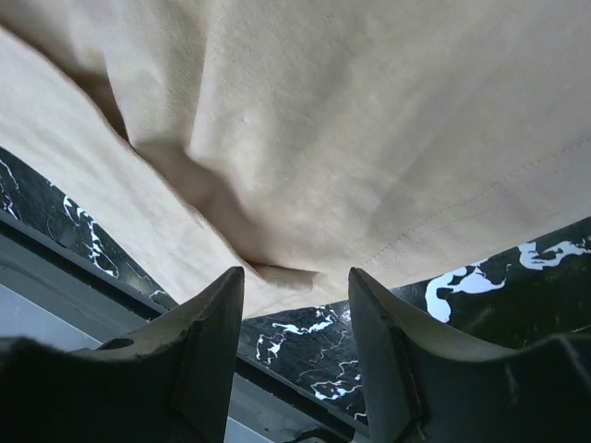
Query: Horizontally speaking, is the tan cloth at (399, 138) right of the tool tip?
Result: Yes
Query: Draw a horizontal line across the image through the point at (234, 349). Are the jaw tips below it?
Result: No
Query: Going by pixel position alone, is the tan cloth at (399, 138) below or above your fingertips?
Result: Above
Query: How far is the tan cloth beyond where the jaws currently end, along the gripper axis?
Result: Roughly 32 mm
